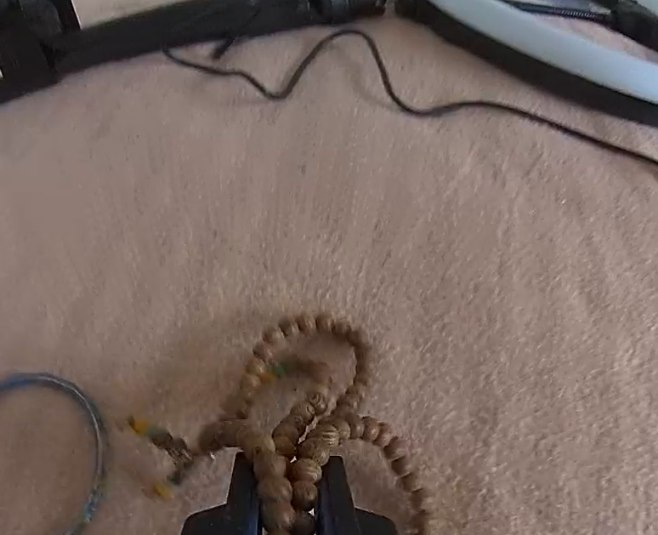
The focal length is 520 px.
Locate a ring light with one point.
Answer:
(572, 29)

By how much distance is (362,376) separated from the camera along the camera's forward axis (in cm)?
16.4

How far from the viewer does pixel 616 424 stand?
0.15 m

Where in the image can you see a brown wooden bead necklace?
[305,412]

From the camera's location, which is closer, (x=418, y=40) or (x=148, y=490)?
(x=148, y=490)

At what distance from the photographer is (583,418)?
6.10 inches

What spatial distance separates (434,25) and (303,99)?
0.11m

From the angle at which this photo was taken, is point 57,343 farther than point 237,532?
Yes

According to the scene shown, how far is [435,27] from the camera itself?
29.8 centimetres

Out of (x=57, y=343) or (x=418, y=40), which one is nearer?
(x=57, y=343)

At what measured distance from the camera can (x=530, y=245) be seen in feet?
0.65

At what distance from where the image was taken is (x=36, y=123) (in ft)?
0.87

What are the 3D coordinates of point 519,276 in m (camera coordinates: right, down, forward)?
(0.072, 0.002, 0.190)

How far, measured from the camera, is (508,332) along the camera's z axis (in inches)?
6.92

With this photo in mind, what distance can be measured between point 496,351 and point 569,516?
0.06 m

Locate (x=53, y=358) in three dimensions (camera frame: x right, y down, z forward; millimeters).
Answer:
(-101, 32, 172)

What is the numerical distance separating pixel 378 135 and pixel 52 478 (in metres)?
0.20

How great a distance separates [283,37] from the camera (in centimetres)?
29.9

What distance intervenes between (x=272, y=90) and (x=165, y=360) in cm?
15.9
